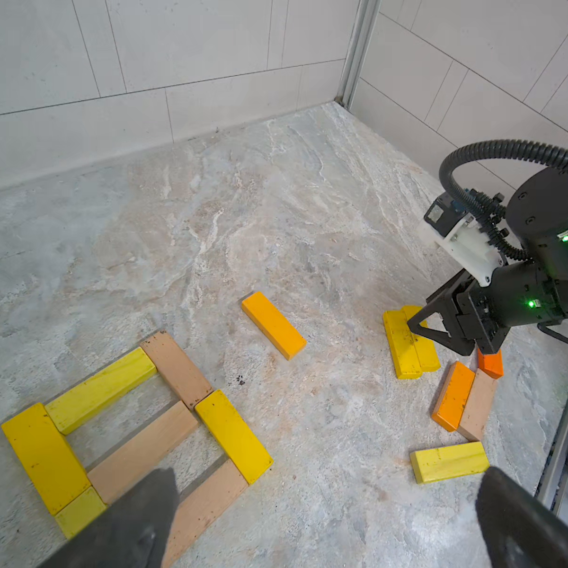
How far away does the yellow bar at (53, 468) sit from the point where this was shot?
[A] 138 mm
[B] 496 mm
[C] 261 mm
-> C
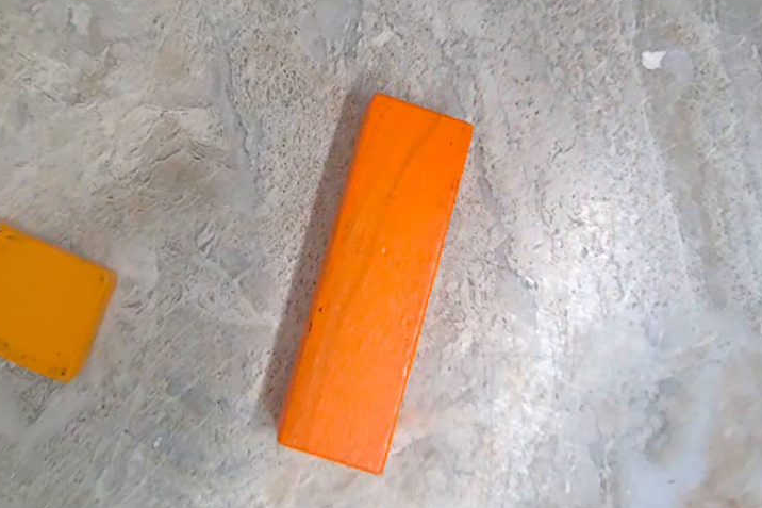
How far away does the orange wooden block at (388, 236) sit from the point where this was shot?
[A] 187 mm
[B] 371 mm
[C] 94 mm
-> A
